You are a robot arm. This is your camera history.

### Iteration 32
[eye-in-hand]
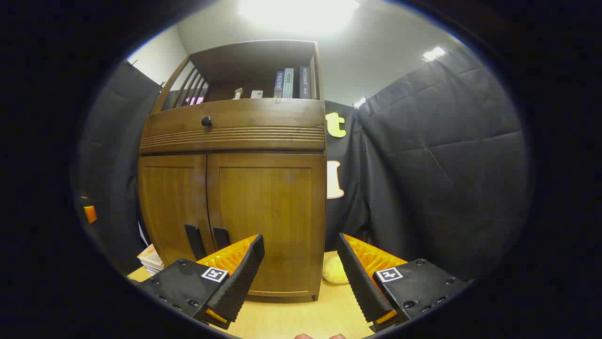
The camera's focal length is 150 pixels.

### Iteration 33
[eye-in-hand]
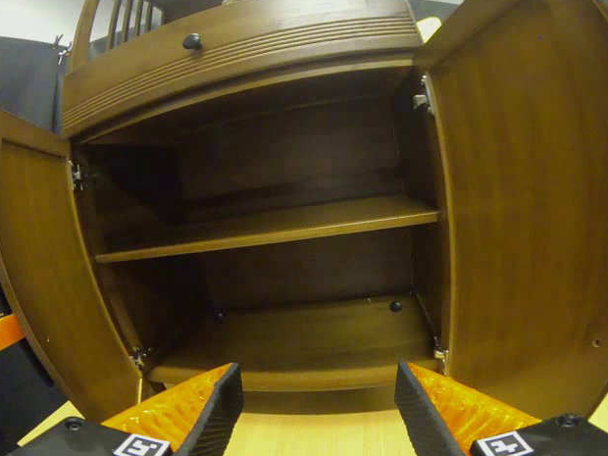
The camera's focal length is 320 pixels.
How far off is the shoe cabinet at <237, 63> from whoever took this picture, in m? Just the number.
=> 0.337
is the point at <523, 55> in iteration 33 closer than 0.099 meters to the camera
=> no
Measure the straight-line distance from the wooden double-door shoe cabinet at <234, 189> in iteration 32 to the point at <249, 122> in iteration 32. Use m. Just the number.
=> 0.179
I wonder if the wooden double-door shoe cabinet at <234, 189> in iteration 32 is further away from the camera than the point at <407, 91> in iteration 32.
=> no
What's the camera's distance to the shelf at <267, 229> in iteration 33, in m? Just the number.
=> 0.432
